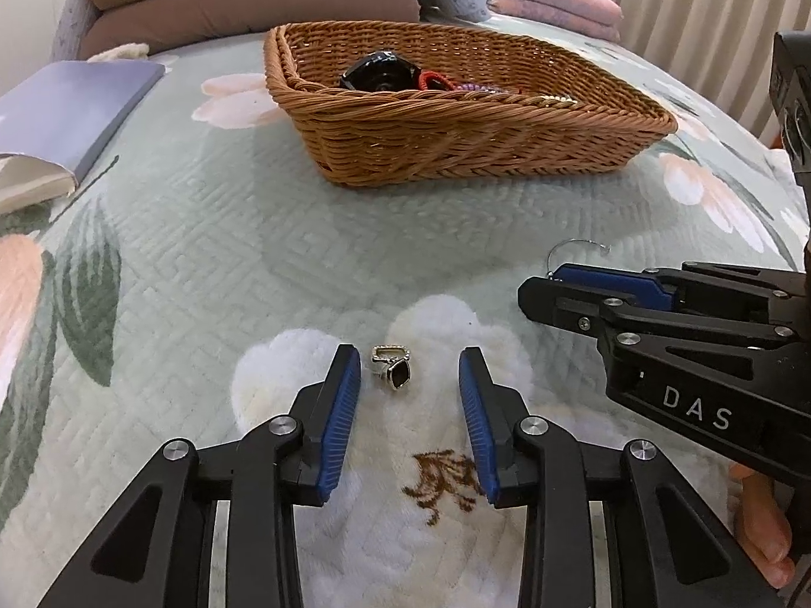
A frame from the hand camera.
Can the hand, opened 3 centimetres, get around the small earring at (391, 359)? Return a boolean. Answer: true
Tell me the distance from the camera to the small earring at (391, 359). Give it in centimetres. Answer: 12.2 centimetres
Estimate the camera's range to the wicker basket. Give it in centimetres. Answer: 15.5 centimetres
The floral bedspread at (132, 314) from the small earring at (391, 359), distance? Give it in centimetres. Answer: 11.4 centimetres
